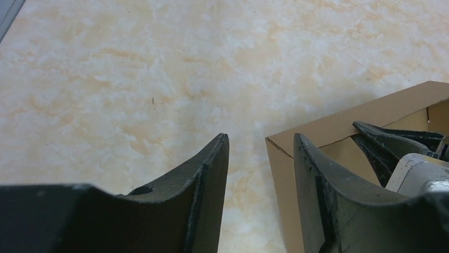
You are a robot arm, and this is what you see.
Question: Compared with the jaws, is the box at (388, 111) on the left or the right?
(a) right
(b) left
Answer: a

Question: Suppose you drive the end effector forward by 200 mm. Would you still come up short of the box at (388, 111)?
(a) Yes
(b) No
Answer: b

